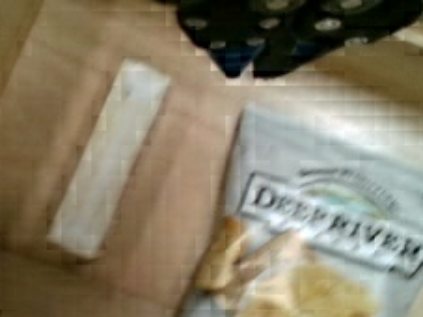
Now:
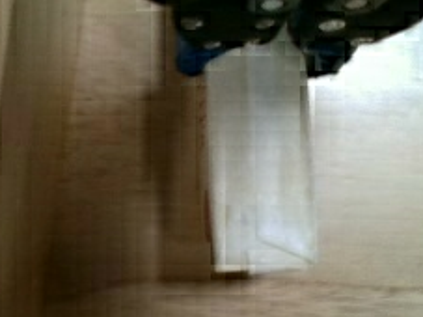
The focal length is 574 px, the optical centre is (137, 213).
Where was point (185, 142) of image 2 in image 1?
[41, 174]
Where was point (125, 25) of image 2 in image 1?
[27, 98]
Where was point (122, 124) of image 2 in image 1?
[9, 153]
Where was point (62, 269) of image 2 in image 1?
out of view
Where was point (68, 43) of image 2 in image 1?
out of view
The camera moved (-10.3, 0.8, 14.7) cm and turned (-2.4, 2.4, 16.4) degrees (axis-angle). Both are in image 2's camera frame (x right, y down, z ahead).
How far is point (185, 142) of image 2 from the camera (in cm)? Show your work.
Same point in image 1: (41, 174)
Lens distortion: small
Without the rotation = (41, 174) rotated by (2.4, -2.4, -16.4) degrees = (5, 182)
Shift in x = 5 - 185 = -180 px
Pixels from centre = 5 - 137 = -132 px
Depth = (focal length × move right - pixels from centre × move ahead) / shift = (574 × (-10.3) - (-132) × 14.7) / (-180) = (-5912.2 - (-1940.4)) / (-180) = -3971.8 / (-180) = 22.1 cm
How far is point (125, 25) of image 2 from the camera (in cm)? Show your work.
Same point in image 1: (27, 98)
Lens distortion: small
Without the rotation = (27, 98) rotated by (2.4, -2.4, -16.4) degrees = (-31, 112)
Shift in x = -31 - 125 = -156 px
Pixels from centre = -31 - 137 = -168 px
Depth = (focal length × move right - pixels from centre × move ahead) / shift = (574 × (-10.3) - (-168) × 14.7) / (-156) = (-5912.2 - (-2469.6)) / (-156) = -3442.6 / (-156) = 22.1 cm
